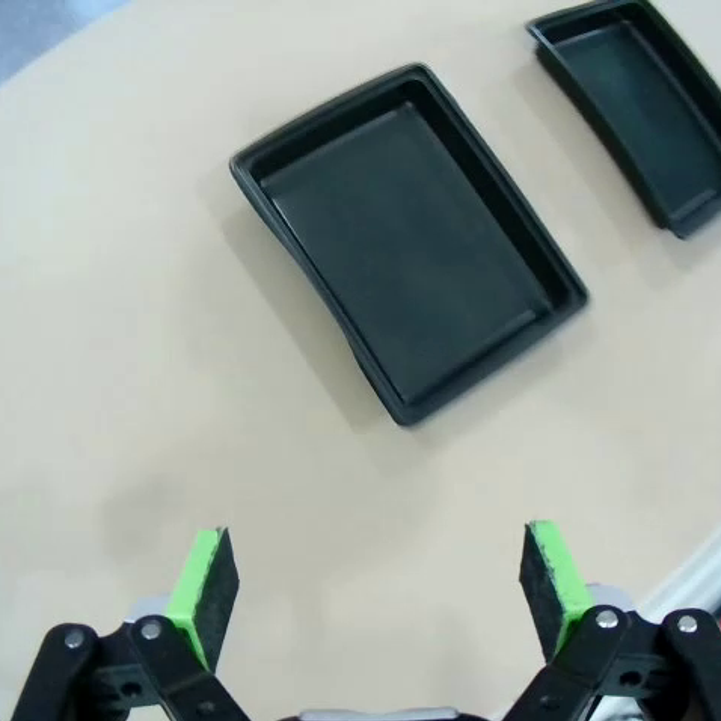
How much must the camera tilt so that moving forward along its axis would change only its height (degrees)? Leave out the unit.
6
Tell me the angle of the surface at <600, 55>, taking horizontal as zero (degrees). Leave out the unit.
1
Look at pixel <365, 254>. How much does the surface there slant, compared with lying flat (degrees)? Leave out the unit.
0
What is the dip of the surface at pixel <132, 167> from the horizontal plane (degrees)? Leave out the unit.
0
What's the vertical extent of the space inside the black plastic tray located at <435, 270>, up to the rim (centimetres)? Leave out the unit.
3
